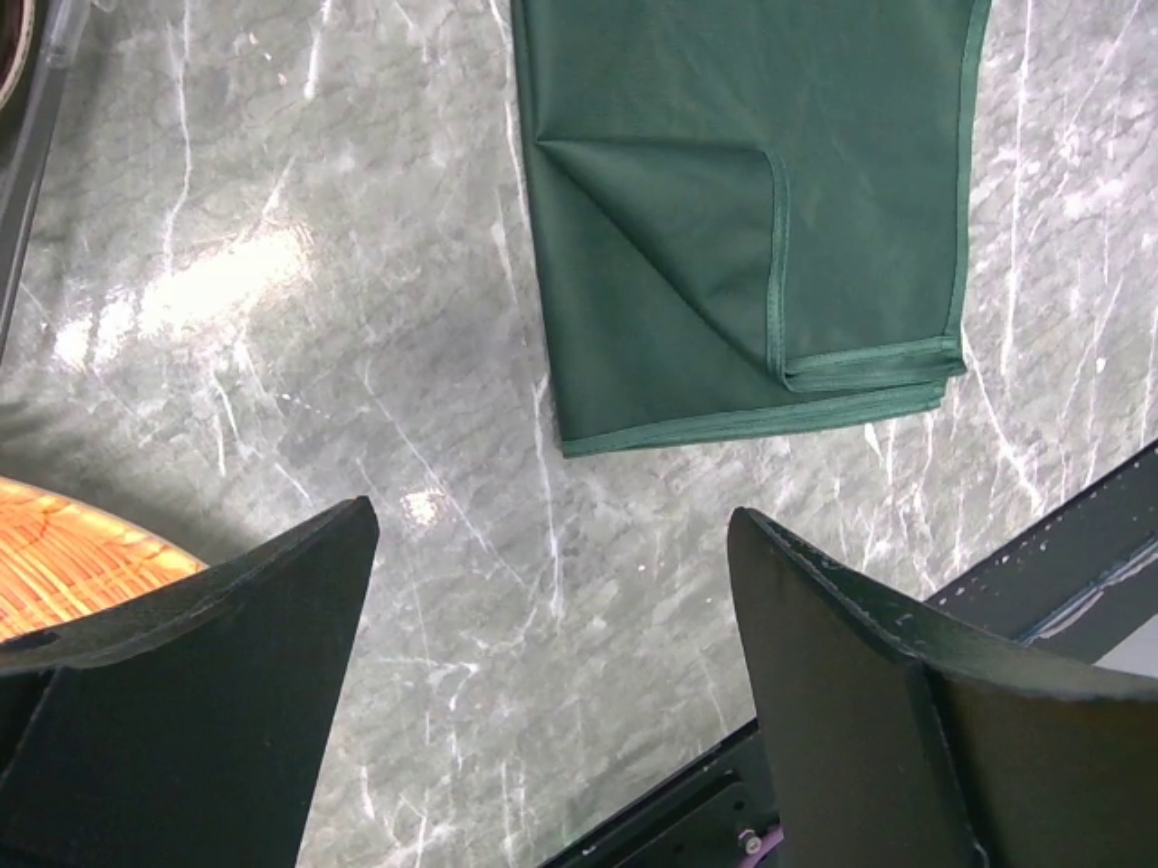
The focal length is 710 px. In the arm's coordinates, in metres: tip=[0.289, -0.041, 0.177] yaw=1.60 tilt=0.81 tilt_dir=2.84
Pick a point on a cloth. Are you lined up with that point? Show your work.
Cloth: pixel (749, 163)
Where the gripper would land if lowered vertically: (437, 432)
Error right in the image: about 0.146 m
Error up in the image: about 0.125 m
Image right, in the arm's axes = (cos(yaw), sin(yaw)) = (cos(1.60), sin(1.60)) = (-0.029, 1.000)
Image up, in the arm's axes = (-sin(yaw), cos(yaw)) = (-1.000, -0.029)
Move = error right * image right + error up * image up = 0.146 * (-0.029, 1.000) + 0.125 * (-1.000, -0.029) = (-0.129, 0.142) m
New position = tip + move = (0.289, -0.041) + (-0.129, 0.142) = (0.160, 0.101) m
Distance to move = sqrt((-0.129)^2 + 0.142^2) = 0.192 m
Lined up (within 0.02 m)? 0.192 >= 0.02, so no
